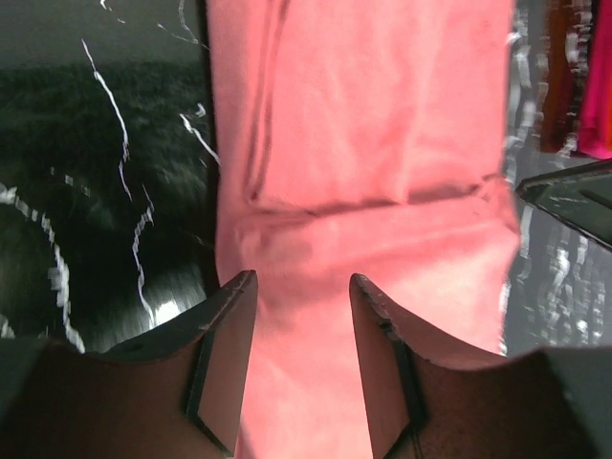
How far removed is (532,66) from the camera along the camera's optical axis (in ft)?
0.956

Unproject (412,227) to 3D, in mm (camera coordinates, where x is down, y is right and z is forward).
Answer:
(-3, 61, 217)

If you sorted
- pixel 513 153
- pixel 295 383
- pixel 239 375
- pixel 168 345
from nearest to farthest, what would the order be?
pixel 168 345 → pixel 239 375 → pixel 295 383 → pixel 513 153

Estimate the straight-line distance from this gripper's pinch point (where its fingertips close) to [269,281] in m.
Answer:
0.026

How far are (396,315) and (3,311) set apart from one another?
12.9cm

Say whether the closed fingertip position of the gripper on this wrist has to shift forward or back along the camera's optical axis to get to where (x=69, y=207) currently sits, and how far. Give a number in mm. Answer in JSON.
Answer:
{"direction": "back", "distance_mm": 19}

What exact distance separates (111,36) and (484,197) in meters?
0.237

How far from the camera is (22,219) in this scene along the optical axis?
0.123 metres

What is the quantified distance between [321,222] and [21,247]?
11.7 centimetres

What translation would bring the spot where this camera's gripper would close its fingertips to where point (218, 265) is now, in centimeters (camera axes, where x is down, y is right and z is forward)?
(-0.5, -3.8, 1.7)

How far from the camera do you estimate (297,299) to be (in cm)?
17.9

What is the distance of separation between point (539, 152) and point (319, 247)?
259 millimetres

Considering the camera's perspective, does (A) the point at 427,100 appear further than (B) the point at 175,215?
Yes

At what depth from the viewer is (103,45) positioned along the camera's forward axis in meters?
0.127

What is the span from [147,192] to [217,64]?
2.27 inches

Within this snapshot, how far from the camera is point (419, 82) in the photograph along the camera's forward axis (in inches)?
8.11

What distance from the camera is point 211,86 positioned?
15.1 centimetres

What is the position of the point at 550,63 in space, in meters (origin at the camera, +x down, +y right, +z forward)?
(-0.142, 0.203, 0.308)

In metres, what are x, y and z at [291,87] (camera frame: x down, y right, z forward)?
(-0.064, -0.007, 0.165)

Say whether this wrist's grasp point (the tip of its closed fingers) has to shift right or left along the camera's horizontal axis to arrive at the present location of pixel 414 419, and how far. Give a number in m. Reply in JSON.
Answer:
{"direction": "right", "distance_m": 0.020}

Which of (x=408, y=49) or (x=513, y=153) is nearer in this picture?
(x=408, y=49)

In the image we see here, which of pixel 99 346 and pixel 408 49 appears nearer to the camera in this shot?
pixel 99 346

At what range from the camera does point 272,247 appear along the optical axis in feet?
0.546

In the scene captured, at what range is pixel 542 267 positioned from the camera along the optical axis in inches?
14.78

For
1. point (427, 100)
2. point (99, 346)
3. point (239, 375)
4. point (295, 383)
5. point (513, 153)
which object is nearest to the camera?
point (239, 375)

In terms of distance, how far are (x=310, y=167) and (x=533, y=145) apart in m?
0.242

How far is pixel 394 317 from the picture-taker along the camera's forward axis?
0.095m
